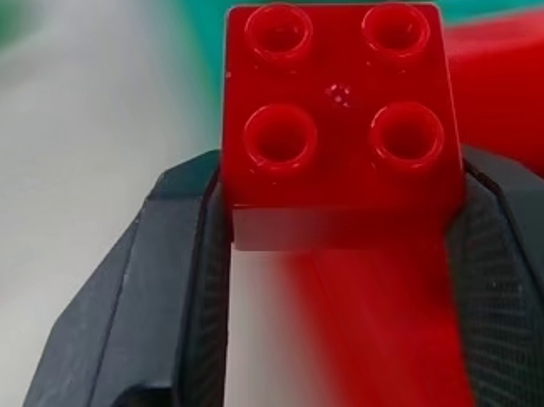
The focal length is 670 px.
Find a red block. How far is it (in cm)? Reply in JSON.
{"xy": [340, 126], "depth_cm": 8.9}
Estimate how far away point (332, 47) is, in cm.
9.4
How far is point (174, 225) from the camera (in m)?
0.074
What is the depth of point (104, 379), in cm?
5.8
